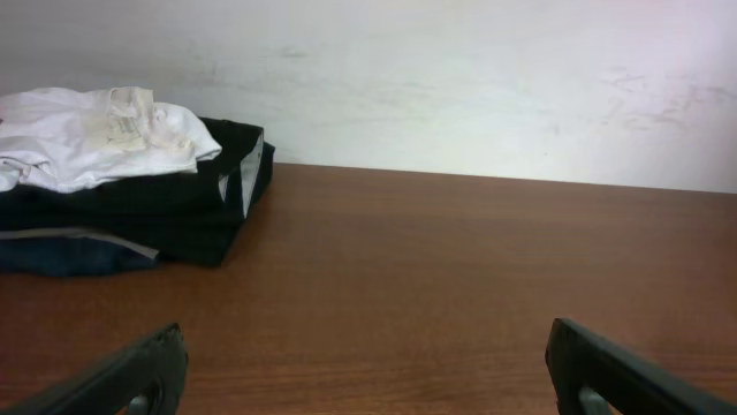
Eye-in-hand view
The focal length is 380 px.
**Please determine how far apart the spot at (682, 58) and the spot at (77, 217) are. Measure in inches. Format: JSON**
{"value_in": 34.0}

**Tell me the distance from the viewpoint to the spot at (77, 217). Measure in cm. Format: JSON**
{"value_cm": 32.0}

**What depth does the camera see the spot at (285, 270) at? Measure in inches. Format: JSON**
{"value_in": 15.1}

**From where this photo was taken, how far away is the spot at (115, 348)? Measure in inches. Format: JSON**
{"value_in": 11.0}

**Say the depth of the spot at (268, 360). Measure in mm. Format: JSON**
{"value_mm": 288}

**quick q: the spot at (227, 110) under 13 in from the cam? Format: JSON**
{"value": false}

